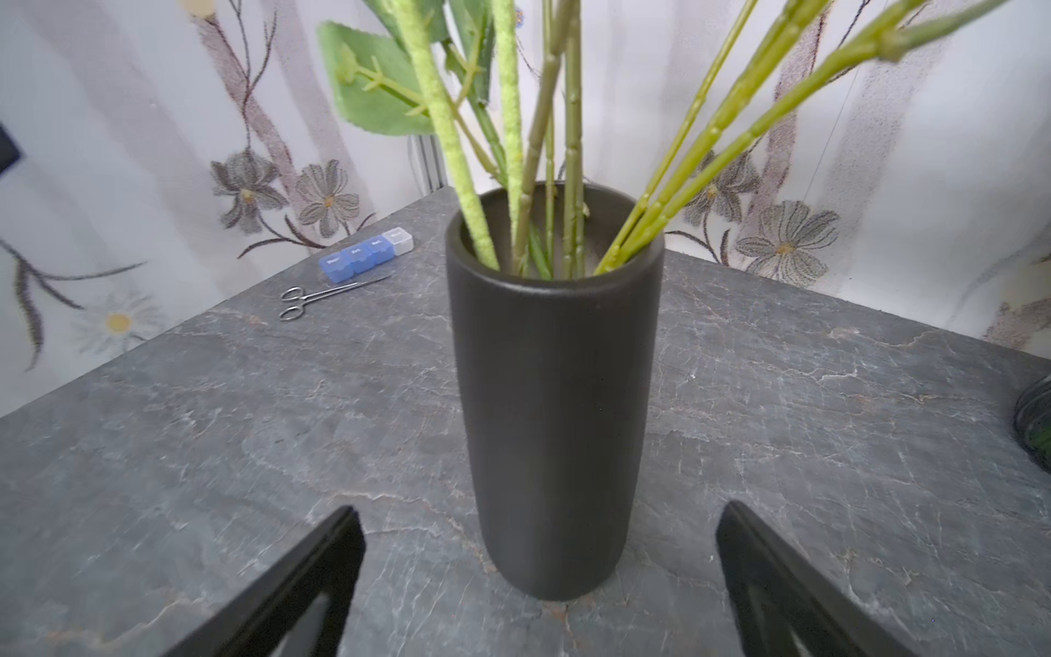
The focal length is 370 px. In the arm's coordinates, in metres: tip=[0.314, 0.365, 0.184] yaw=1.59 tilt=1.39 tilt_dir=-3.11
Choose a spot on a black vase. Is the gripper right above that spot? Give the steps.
Black vase: pixel (552, 343)
Spot straight below the gripper: below the image
Gap right in the image ≈ 0.007 m
Gap up in the image ≈ 0.038 m
Image right, in the arm's axes = (cos(yaw), sin(yaw)) = (cos(1.59), sin(1.59)) = (-0.019, 1.000)
Image up, in the arm's axes = (-sin(yaw), cos(yaw)) = (-1.000, -0.019)
Move = gap right * image right + gap up * image up = 0.007 * (-0.019, 1.000) + 0.038 * (-1.000, -0.019) = (-0.038, 0.006) m
New position = tip + move = (0.314, 0.365) + (-0.038, 0.006) = (0.276, 0.371) m
Distance to move = sqrt((-0.038)^2 + 0.006^2) = 0.038 m
Lined up (within 0.02 m)? 0.038 >= 0.02, so no
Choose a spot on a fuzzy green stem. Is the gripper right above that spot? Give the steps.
Fuzzy green stem: pixel (472, 215)
Spot straight below the gripper: below the image
Gap right in the image ≈ -0.018 m
Gap up in the image ≈ 0.072 m
Image right, in the arm's axes = (cos(yaw), sin(yaw)) = (cos(1.59), sin(1.59)) = (-0.019, 1.000)
Image up, in the arm's axes = (-sin(yaw), cos(yaw)) = (-1.000, -0.019)
Move = gap right * image right + gap up * image up = -0.018 * (-0.019, 1.000) + 0.072 * (-1.000, -0.019) = (-0.072, -0.019) m
New position = tip + move = (0.314, 0.365) + (-0.072, -0.019) = (0.242, 0.346) m
Distance to move = sqrt((-0.072)^2 + (-0.019)^2) = 0.074 m
Lined up (within 0.02 m)? 0.074 >= 0.02, so no
